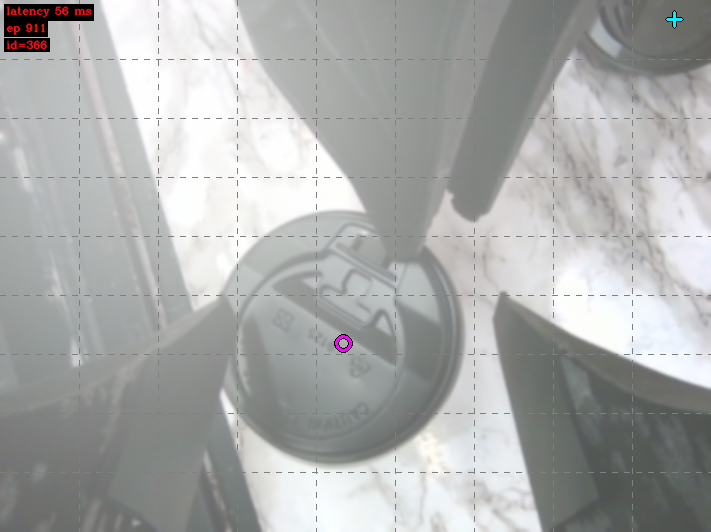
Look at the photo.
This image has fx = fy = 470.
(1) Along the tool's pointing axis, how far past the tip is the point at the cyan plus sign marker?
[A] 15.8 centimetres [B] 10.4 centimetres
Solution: [A]
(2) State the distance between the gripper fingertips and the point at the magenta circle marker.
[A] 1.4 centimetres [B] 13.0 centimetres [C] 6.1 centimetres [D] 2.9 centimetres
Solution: [A]
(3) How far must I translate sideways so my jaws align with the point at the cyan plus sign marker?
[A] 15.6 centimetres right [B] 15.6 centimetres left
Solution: [A]
